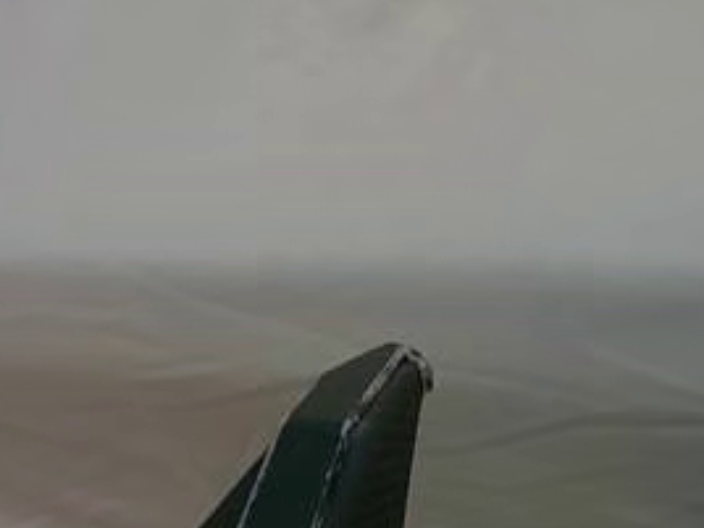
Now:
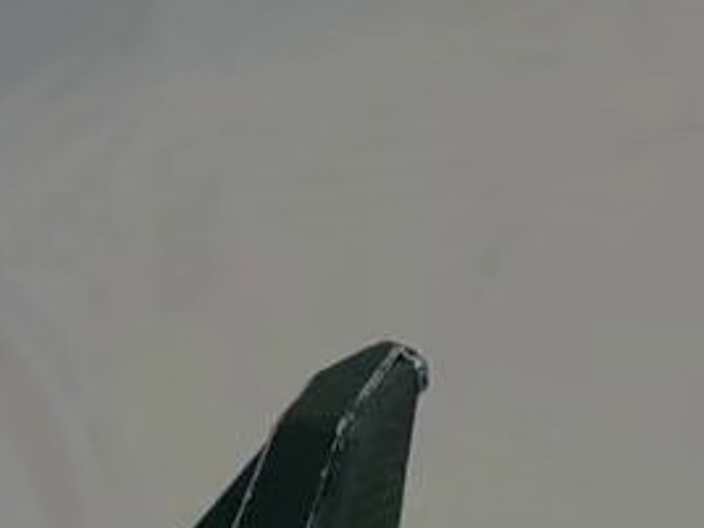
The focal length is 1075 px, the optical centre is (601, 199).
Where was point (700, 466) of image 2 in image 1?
out of view
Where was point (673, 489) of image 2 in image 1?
out of view
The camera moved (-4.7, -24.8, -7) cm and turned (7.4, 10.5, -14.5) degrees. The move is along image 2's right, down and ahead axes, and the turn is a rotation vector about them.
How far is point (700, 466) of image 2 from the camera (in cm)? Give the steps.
In image 1: out of view, so can't triangulate
Depth by eye ≈ 53.8 cm
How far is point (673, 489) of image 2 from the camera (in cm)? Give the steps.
In image 1: out of view, so can't triangulate
Depth by eye ≈ 52.7 cm
